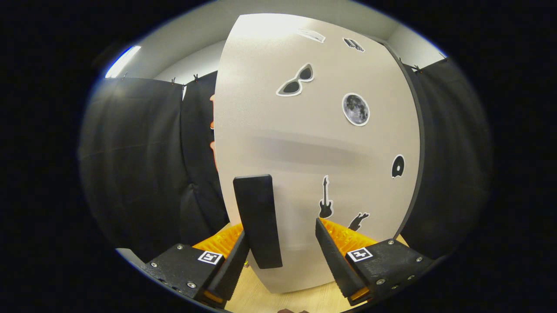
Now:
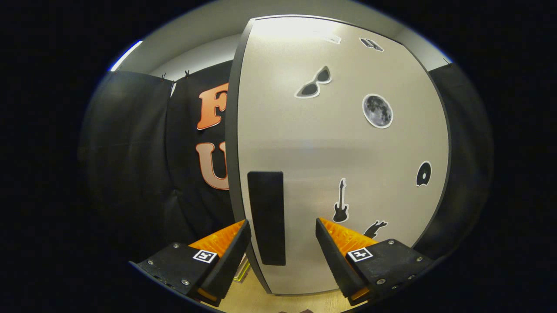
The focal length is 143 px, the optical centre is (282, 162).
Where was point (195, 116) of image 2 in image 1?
[207, 117]
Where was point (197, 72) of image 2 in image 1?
[206, 76]
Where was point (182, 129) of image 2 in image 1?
[196, 129]
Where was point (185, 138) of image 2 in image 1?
[200, 137]
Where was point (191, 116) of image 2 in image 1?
[204, 117]
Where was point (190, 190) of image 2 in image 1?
[206, 184]
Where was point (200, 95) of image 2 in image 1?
[211, 98]
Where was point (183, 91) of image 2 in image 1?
[194, 94]
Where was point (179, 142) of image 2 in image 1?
[195, 141]
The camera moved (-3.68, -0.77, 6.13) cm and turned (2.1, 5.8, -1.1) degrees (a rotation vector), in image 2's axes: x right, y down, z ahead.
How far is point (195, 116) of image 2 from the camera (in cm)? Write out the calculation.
Match in image 1: (207, 117)
Lens distortion: too large to triangulate
Estimated depth ≈ 67.9 cm
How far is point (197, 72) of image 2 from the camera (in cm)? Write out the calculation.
Match in image 1: (206, 76)
Lens distortion: too large to triangulate
Estimated depth ≈ 67.4 cm
